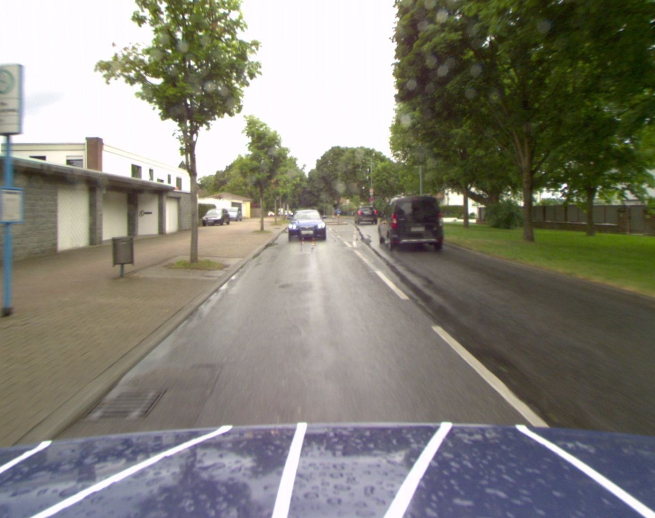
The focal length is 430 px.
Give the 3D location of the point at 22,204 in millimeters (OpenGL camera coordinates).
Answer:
(-7935, 1408, -10496)

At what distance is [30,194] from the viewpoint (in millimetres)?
10769

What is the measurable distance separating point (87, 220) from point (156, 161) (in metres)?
30.8

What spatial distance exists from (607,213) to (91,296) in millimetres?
32034

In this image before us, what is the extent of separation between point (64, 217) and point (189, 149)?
544cm

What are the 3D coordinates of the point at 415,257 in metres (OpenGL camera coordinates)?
(2.55, 0.09, -12.90)

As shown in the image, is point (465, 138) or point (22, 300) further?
point (465, 138)

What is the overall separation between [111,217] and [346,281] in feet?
42.7

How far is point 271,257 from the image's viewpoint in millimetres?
14512

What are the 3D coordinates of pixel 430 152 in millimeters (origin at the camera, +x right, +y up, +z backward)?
(6278, 6694, -26453)

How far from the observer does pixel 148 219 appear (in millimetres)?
20959

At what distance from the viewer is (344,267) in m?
11.2

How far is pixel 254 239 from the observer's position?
71.4 ft

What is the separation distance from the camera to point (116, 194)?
18246 millimetres

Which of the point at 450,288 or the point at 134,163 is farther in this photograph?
the point at 134,163

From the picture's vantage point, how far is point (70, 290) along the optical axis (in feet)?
26.1

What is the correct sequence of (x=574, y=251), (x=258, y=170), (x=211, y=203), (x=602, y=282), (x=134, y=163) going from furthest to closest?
(x=211, y=203)
(x=134, y=163)
(x=258, y=170)
(x=574, y=251)
(x=602, y=282)

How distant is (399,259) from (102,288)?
7.85m

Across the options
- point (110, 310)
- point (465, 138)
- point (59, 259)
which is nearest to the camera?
point (110, 310)

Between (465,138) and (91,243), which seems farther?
(465,138)

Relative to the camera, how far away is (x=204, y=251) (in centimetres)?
1541

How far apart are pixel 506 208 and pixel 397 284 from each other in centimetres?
2434

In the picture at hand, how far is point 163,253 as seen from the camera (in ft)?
46.7
